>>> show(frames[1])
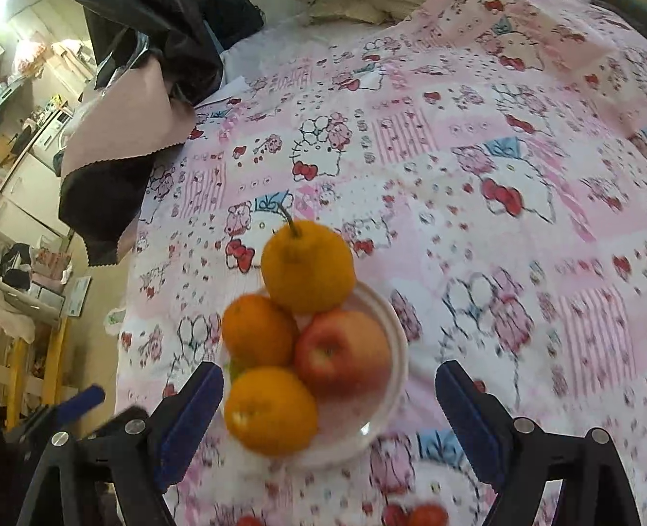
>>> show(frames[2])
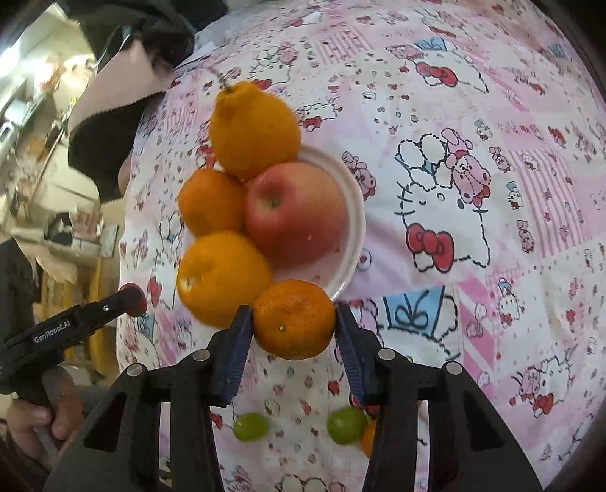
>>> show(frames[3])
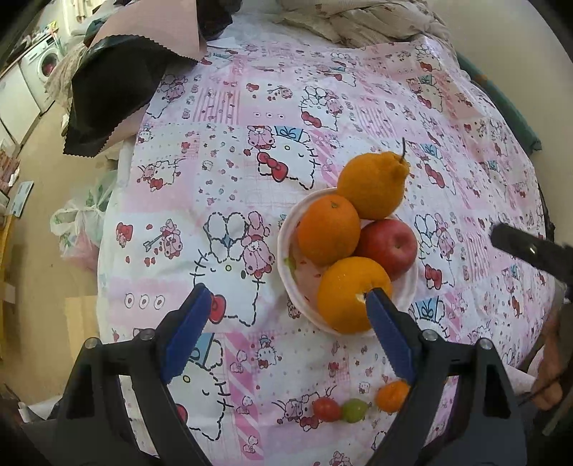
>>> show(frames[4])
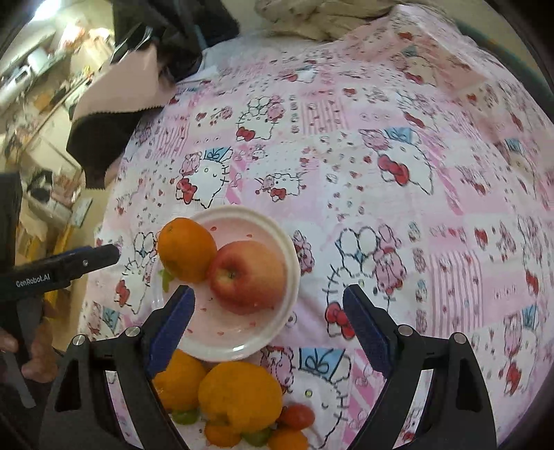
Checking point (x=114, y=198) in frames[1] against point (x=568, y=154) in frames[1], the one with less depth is point (x=568, y=154) in frames[1].
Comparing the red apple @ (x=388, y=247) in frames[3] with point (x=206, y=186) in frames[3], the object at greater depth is point (x=206, y=186) in frames[3].
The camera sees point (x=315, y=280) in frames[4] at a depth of 235 millimetres.
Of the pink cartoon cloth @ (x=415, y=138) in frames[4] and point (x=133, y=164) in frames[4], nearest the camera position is the pink cartoon cloth @ (x=415, y=138) in frames[4].
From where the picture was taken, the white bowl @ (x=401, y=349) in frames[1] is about 251 millimetres away.
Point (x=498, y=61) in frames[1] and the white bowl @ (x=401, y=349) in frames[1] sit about 563 millimetres from each other.
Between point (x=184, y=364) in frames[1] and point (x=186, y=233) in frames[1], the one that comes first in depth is point (x=184, y=364) in frames[1].
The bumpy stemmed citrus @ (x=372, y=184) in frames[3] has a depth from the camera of 228 millimetres.
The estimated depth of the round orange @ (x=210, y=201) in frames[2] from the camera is 190 millimetres.
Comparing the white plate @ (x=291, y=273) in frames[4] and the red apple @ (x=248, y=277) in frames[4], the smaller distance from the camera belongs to the red apple.
